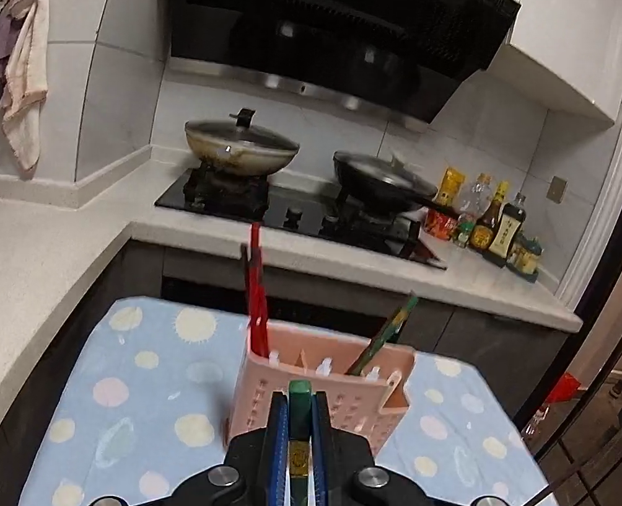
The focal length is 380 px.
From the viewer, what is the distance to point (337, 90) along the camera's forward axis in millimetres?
1160

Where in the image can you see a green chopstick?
[300, 496]

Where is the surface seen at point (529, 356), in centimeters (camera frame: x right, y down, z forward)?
(70.1, 30.8, 104.0)

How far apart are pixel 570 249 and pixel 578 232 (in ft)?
0.226

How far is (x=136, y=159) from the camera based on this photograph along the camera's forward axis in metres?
1.067

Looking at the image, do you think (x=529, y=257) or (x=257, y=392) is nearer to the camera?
(x=257, y=392)

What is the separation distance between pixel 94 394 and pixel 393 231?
0.912 m

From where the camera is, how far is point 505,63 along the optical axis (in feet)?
3.360

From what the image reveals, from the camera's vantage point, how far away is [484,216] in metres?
1.280

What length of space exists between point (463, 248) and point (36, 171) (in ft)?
4.267

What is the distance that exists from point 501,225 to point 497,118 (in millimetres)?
463

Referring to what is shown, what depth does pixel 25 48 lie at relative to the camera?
1.680 ft

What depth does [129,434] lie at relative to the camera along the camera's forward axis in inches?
13.50

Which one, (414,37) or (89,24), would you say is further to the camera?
(414,37)

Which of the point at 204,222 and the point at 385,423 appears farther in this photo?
the point at 204,222

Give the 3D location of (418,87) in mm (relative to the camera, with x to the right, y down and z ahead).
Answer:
(342, -538, 1110)

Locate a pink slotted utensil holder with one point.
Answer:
(334, 396)

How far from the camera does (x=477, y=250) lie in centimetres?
131.1

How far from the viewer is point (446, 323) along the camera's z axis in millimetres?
939
